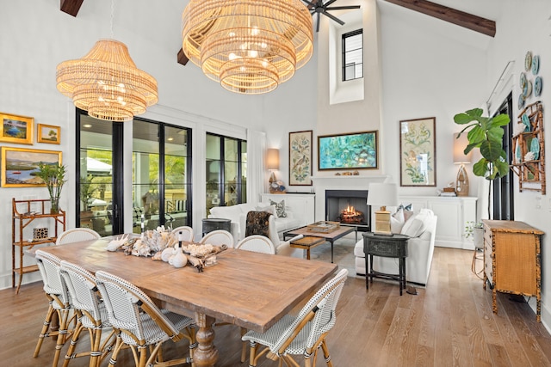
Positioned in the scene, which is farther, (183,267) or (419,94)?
(419,94)

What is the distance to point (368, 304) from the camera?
318 cm

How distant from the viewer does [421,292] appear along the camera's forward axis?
11.6 ft

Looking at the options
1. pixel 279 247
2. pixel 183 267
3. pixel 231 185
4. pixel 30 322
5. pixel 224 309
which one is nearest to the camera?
pixel 224 309

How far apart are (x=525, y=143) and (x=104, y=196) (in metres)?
5.87

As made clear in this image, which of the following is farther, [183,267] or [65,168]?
[65,168]

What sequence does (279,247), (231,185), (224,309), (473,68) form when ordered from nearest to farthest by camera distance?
(224,309) → (279,247) → (473,68) → (231,185)

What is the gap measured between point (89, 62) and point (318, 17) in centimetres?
438

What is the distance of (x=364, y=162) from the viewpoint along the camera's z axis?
6.78 m

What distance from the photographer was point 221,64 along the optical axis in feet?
7.34

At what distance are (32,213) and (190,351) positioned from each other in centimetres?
328

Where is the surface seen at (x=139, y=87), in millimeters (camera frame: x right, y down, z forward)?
(-1280, -905, 2727)

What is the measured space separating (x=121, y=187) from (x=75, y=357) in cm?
350

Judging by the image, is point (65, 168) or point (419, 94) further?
point (419, 94)

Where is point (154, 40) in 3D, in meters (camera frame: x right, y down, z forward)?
(-2.33, -2.76, 5.60)

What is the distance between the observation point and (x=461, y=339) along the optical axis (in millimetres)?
2459

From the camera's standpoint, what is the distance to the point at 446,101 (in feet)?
20.5

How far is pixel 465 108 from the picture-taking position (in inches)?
238

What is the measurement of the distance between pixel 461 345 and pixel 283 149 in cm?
652

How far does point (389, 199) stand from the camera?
11.4ft

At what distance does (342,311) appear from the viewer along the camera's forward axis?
3.01m

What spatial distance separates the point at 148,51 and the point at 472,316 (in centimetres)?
637

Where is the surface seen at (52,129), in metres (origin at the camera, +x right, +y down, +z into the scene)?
(-3.17, -0.77, 4.12)
